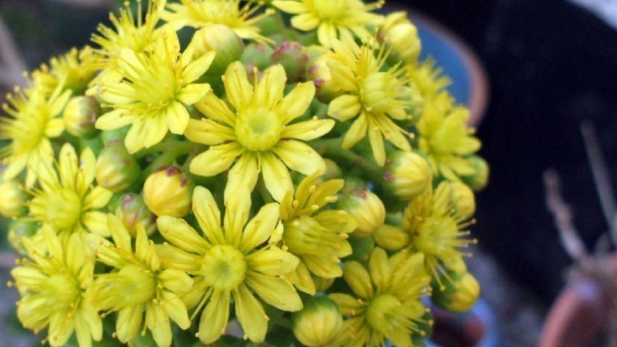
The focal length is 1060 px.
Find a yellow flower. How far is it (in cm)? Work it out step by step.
Location: (232, 263)
Edges: (194, 192), (266, 333)
Size in pixels = √((266 − 194)² + (333 − 192)²) = 158 px
Actual size ≈ 2.2 cm
Distance = focal length × actual size ÷ size in pixels = 1060 × 2.2 ÷ 158 = 14.8 cm
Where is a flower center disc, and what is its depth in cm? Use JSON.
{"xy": [258, 129], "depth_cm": 14.9}
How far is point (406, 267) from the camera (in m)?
0.151
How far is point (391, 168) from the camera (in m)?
0.152
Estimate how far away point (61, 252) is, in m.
0.153
